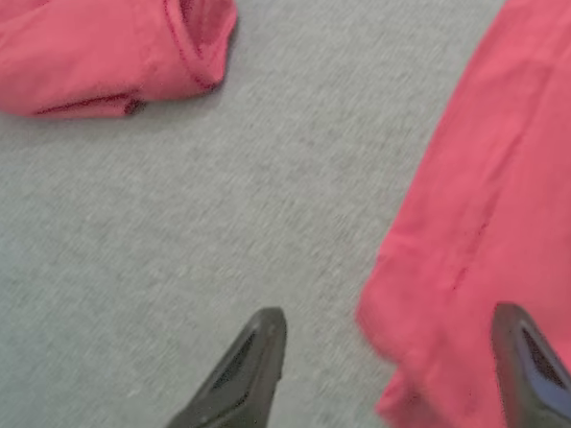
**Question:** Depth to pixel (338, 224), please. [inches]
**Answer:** 6.3 inches

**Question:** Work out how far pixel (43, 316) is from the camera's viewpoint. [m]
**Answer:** 0.201 metres

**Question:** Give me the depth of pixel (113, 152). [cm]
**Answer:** 23.9 centimetres

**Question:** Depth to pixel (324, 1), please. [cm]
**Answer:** 24.1 centimetres

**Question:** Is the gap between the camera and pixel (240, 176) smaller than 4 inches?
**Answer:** No

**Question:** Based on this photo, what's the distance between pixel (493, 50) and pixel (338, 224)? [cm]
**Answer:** 6.9 centimetres

